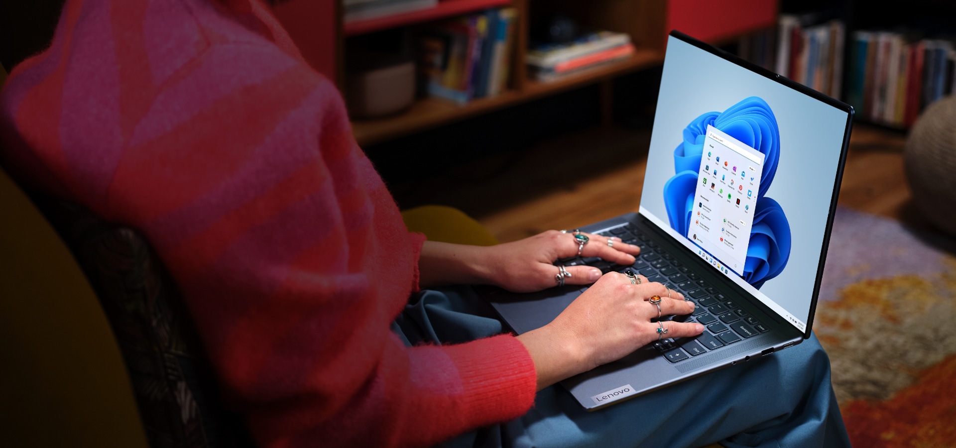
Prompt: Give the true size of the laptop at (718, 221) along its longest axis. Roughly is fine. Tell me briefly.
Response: Around 0.4 m long.

